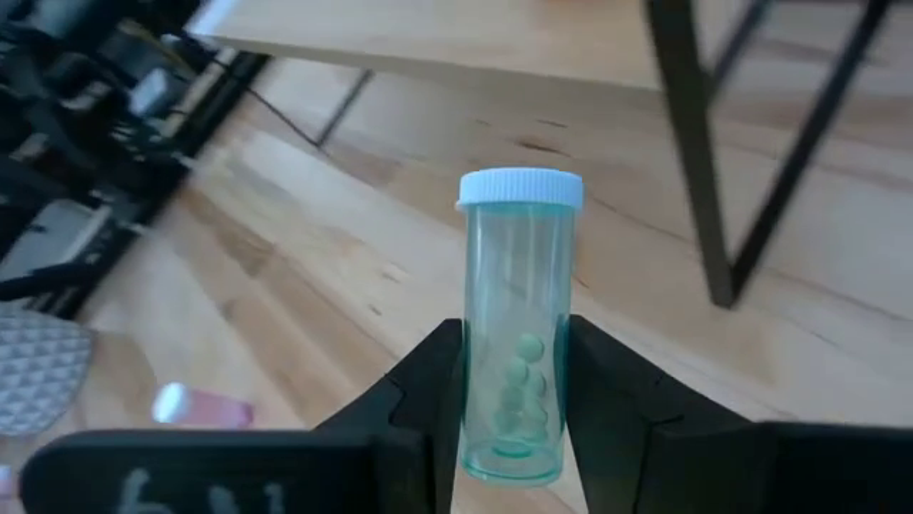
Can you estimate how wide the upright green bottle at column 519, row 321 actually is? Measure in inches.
Somewhere near 0.9 in.

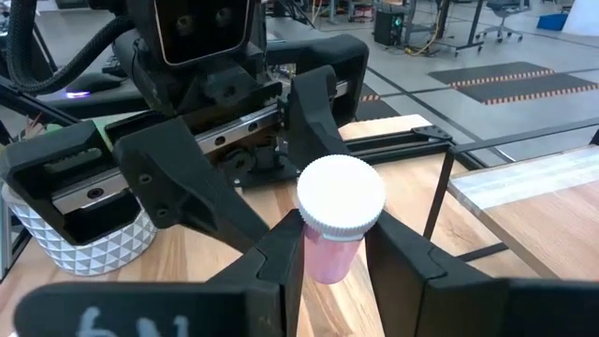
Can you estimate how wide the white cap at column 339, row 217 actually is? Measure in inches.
Somewhere near 1.0 in.

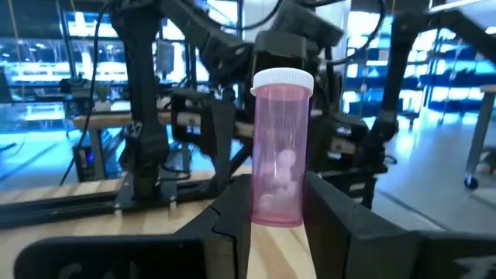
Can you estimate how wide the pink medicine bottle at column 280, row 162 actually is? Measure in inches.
Somewhere near 0.9 in.

